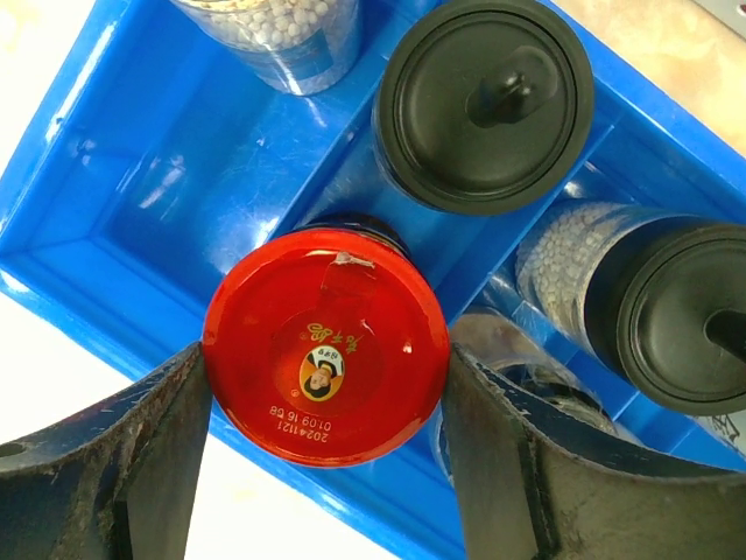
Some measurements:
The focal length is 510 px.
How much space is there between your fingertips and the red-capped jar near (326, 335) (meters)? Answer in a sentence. The red-capped jar near (326, 335) sits 0.019 m from the gripper's fingertips.
